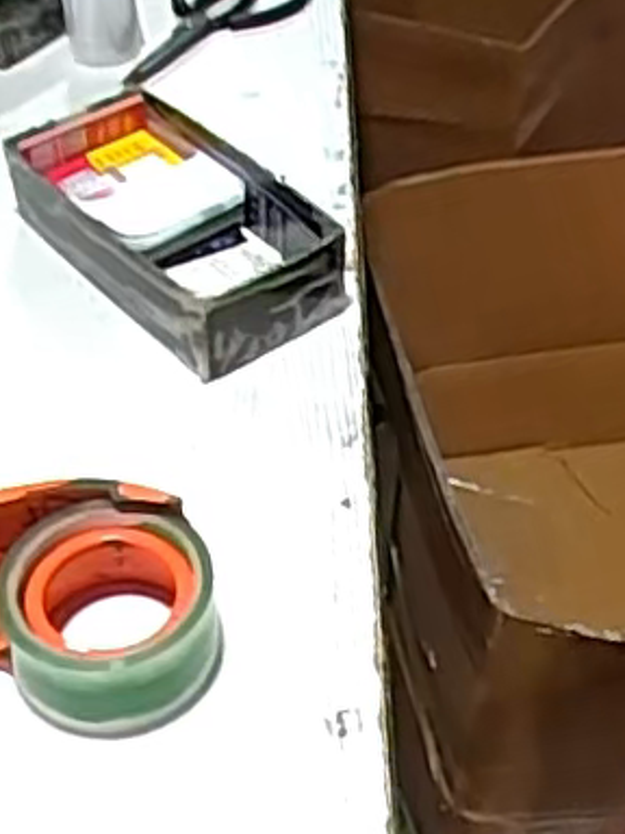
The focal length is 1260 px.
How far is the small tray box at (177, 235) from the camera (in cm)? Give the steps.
Edge pixels: (58, 118), (304, 334)
Real span ≈ 19.7 cm
Span in pixels = sqrt((304 - 58)^2 + (334 - 118)^2) = 327 px
Distance = focal length * real span / span in pixels = 1260 * 19.7 / 327 = 75.9 cm
